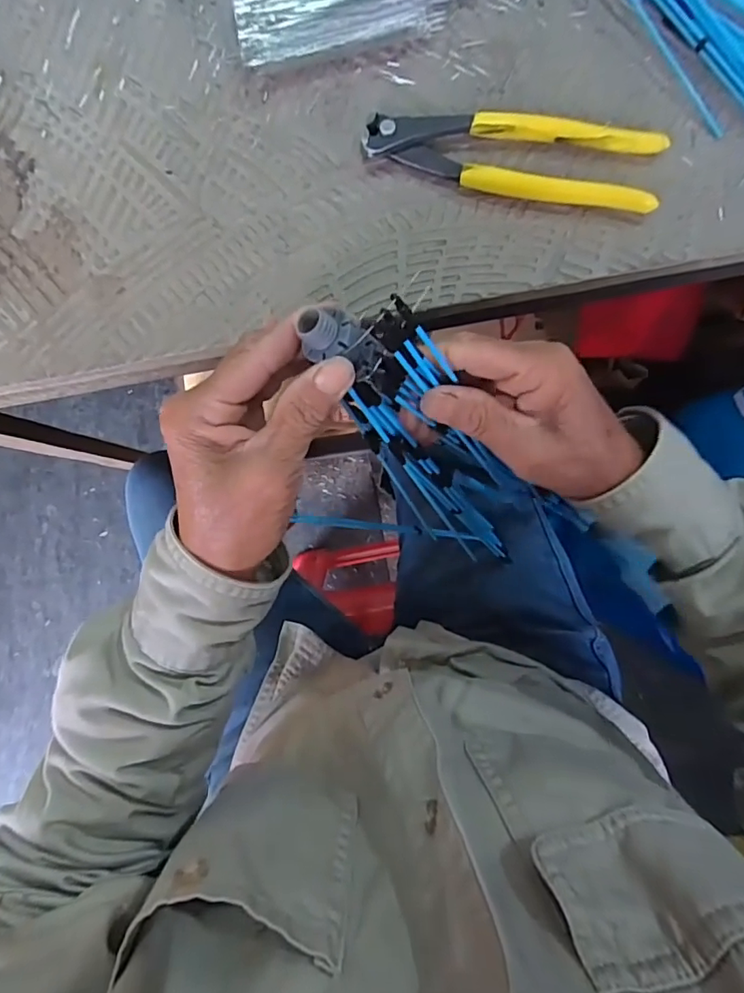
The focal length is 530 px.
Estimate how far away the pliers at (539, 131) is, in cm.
30.3
